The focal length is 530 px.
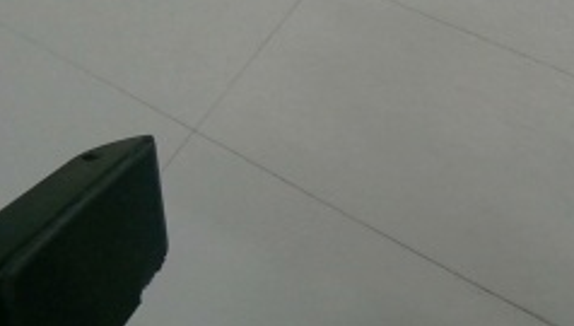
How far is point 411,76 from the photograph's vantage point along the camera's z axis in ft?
0.671

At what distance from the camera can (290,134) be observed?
0.204m

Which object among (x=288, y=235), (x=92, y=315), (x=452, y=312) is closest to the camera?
(x=92, y=315)

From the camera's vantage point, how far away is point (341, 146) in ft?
0.649

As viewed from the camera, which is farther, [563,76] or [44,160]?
[44,160]

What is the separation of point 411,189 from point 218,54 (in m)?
0.100

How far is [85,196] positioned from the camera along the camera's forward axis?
7.2 centimetres

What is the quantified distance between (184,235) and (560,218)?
0.132 m

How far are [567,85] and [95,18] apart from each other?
204 mm

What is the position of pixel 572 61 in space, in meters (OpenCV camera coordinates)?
(0.115, -0.041, 0.194)

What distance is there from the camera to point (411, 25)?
0.215 meters

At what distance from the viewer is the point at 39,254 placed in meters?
0.064

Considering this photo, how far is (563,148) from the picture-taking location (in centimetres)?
18.1

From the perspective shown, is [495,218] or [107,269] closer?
[107,269]

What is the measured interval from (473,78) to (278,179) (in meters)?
0.086

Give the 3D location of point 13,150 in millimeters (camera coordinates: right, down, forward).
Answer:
(-105, -5, 223)

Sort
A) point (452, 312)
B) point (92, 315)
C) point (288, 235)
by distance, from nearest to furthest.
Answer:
point (92, 315)
point (452, 312)
point (288, 235)

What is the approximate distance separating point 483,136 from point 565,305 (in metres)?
0.065

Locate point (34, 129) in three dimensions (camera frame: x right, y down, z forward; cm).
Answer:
(-9.8, -1.4, 22.5)

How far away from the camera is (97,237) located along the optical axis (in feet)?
0.244

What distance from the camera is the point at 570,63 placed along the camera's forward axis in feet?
0.637

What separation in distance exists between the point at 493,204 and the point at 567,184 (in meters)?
0.028

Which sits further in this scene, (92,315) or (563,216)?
(563,216)
